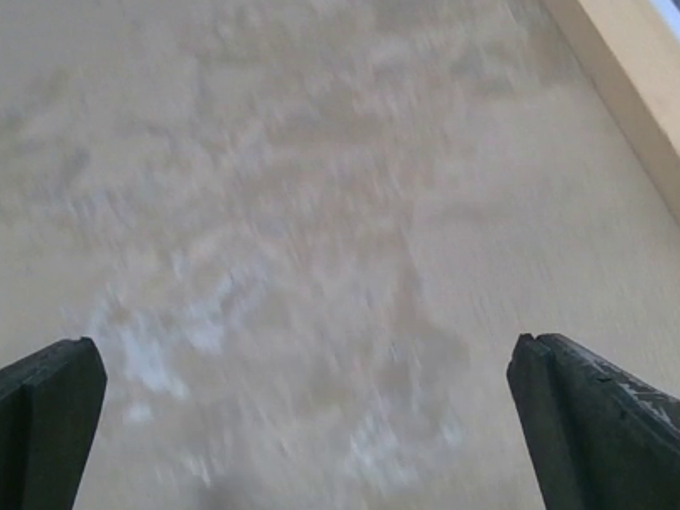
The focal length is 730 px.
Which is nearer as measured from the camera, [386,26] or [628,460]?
[628,460]

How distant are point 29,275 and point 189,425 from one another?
0.075m

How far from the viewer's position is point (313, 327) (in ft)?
0.669

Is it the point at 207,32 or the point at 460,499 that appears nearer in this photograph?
the point at 460,499

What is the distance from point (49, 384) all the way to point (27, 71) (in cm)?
18.7

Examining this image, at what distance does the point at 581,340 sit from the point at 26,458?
0.137m

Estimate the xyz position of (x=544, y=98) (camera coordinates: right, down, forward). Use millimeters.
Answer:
(67, -51, 234)

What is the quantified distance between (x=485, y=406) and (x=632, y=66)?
4.29 inches

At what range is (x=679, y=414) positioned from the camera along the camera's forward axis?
0.099 metres

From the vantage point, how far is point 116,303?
0.216m

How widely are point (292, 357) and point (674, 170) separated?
0.118 meters

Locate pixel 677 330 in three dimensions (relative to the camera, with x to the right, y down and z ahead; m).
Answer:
(0.089, 0.020, 0.189)

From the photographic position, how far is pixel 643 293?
0.642ft

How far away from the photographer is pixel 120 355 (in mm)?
208

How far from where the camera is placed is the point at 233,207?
0.228 metres

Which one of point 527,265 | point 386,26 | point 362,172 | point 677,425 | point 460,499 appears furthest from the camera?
point 386,26

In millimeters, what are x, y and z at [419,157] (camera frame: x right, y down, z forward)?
(25, -31, 228)

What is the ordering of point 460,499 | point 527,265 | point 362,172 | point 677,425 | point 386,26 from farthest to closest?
point 386,26 > point 362,172 > point 527,265 > point 460,499 > point 677,425

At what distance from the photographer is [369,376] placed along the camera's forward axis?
195 millimetres

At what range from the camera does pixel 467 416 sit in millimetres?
186

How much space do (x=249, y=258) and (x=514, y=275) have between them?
0.078 meters

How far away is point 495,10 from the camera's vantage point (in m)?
0.257
